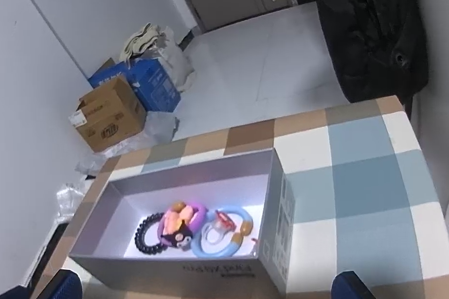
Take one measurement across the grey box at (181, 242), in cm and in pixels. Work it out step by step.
Actual span ≈ 11.3 cm
Edges: (179, 296), (184, 166)
Apparent span = √((184 − 179)² + (296 − 166)²) = 130 px
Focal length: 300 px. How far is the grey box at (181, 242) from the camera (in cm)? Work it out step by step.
Depth = focal length × actual span ÷ apparent span = 300 × 11.3 ÷ 130 = 26.1 cm
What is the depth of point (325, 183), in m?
0.257
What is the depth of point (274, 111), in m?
1.138
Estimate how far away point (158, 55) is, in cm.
143.7
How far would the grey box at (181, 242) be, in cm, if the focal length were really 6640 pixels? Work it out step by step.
Depth = focal length × actual span ÷ apparent span = 6640 × 11.3 ÷ 130 = 577.2 cm
